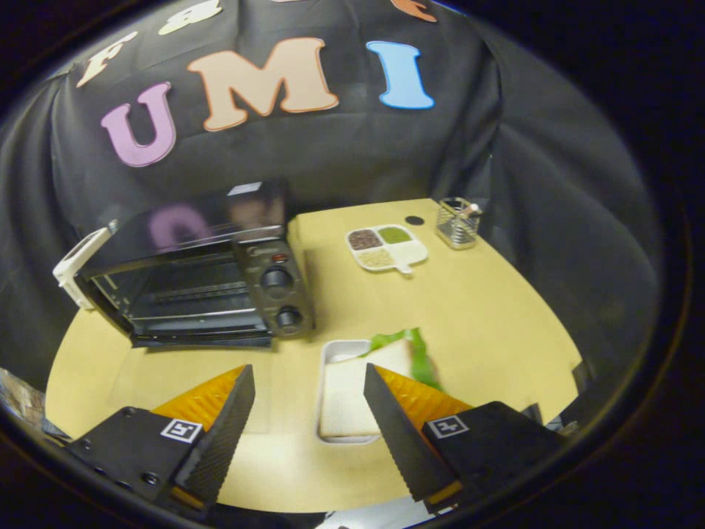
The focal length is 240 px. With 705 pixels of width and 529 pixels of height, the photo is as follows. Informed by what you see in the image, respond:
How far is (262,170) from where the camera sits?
60.3 cm

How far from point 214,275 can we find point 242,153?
42.0cm

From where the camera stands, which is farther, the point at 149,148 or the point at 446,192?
the point at 446,192

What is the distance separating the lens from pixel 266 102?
18.19 inches

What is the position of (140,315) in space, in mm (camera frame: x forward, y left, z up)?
(286, 360, -99)

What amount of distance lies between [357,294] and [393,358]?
22.2 centimetres

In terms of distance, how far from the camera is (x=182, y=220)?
269 mm

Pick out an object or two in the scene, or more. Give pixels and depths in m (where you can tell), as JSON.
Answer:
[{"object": "black metal toaster oven", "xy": [197, 283], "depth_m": 0.375}, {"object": "wire mesh holder", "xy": [457, 222]}, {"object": "pale wooden table", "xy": [484, 316], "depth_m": 0.379}, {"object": "shallow white rectangular tray", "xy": [344, 349], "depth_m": 0.305}, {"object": "green lettuce leaf", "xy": [424, 369], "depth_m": 0.193}]

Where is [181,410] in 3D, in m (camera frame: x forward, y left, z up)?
(0.065, 0.071, -0.074)

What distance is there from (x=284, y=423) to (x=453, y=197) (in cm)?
90.7

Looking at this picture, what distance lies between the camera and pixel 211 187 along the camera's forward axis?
1.961 feet

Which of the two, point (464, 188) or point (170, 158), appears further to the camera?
point (464, 188)

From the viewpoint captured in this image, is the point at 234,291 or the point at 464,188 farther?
the point at 464,188

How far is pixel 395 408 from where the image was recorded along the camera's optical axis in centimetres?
8.9

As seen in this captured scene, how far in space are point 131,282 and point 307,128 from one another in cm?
59.5

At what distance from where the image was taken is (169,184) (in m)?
0.545

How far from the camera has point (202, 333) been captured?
0.300 metres

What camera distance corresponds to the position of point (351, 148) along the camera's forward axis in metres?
0.615
